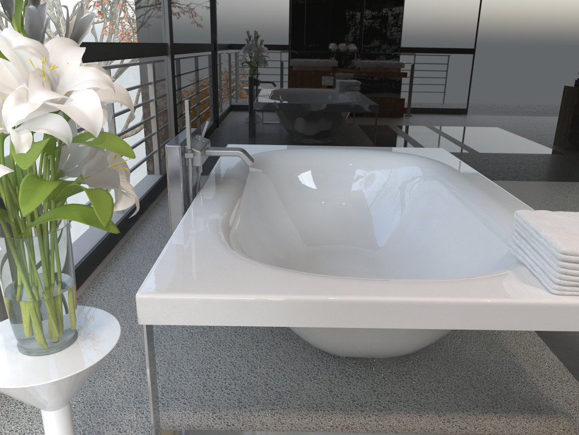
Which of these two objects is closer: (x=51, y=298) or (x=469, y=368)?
(x=51, y=298)

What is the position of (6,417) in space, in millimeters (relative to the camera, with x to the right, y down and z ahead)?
(-860, 623, 1524)

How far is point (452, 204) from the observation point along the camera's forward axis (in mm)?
2280

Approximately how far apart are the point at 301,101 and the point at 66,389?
11.2 feet

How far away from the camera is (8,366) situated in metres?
0.99

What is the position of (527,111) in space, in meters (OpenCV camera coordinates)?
(1.98, -0.84, 4.17)

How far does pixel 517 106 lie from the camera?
13.6 ft

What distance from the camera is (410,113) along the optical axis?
418cm

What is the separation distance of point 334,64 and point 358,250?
1.92m

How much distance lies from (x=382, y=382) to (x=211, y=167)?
2952 mm

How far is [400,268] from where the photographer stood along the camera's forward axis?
2446mm

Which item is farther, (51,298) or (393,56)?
(393,56)

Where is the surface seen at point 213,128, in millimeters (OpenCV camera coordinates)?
(-639, -706, 4214)

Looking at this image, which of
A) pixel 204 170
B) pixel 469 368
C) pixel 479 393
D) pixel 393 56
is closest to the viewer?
pixel 479 393

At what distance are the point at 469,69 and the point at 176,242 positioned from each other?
3339 millimetres

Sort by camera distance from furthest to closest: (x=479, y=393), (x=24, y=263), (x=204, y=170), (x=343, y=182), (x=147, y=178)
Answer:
(x=147, y=178) → (x=204, y=170) → (x=343, y=182) → (x=479, y=393) → (x=24, y=263)

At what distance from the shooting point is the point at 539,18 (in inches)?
155

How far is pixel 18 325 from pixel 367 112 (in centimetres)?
355

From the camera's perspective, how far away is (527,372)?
178 centimetres

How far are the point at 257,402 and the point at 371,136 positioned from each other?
3021 millimetres

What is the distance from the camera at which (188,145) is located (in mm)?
1971

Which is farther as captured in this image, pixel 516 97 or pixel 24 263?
pixel 516 97

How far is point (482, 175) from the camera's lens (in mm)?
2427
